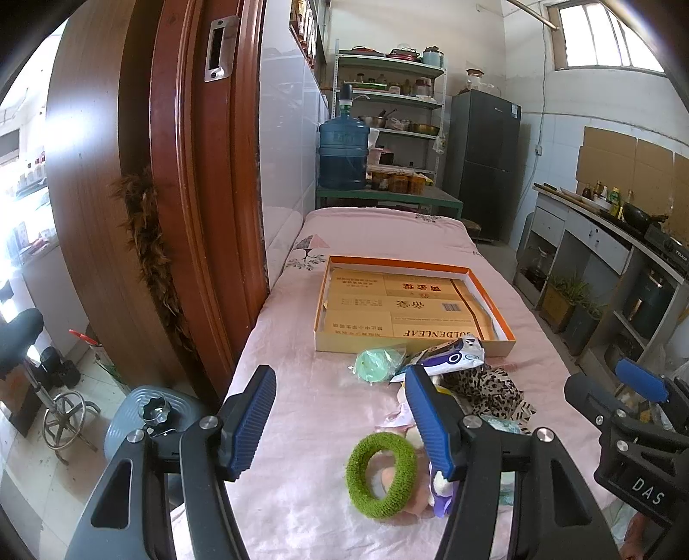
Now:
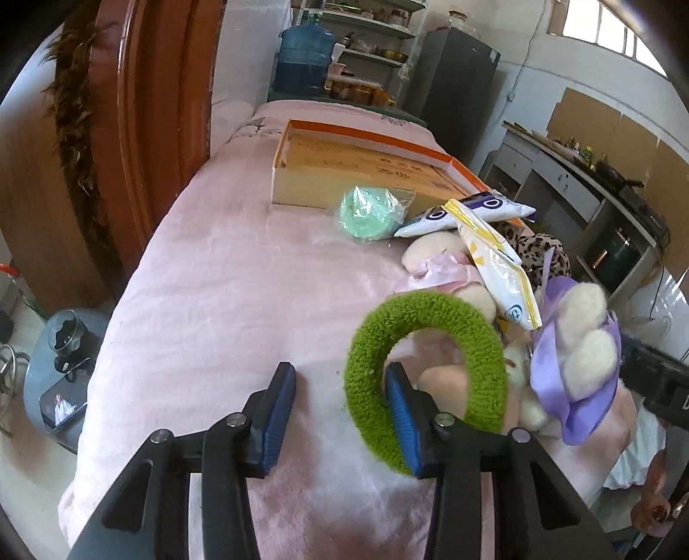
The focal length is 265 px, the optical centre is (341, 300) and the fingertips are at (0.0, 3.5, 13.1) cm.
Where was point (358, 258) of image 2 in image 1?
[367, 396]
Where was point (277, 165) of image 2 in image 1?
[319, 314]
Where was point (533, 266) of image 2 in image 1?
[490, 395]
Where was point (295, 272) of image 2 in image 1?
[326, 408]
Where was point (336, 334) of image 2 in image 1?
[346, 445]
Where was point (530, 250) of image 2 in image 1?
[488, 384]
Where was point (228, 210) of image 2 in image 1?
[287, 356]
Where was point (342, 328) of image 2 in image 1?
[350, 442]
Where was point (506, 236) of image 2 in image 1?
[471, 375]
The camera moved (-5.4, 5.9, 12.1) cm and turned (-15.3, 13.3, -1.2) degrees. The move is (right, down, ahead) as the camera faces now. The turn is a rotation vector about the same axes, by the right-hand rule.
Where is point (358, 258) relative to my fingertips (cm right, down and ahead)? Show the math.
Match in image 1: (367, 396)
Lens distortion: too large to triangulate
Depth ≈ 18.9 cm
Right of the camera = (x - centre x) × depth / focal length = (358 - 341) × 18.9 / 265 = 1.2 cm
Down from the camera = (y - centre y) × depth / focal length = (258 - 300) × 18.9 / 265 = -3.0 cm
From the fingertips = (right, down, depth) - fingertips = (1.2, -3.0, 18.9) - (0.0, 3.5, 13.1) = (1.2, -6.5, 5.8) cm
Between the fingers? no
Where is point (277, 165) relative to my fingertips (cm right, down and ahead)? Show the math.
Match in image 1: (319, 314)
Lens distortion: too large to triangulate
Depth ≈ 21.0 cm
Right of the camera ≈ -5.7 cm
Down from the camera ≈ -12.1 cm
From the fingertips = (right, down, depth) - fingertips = (-5.7, -12.1, 21.0) - (0.0, 3.5, 13.1) = (-5.7, -15.6, 7.9) cm
Between the fingers? no
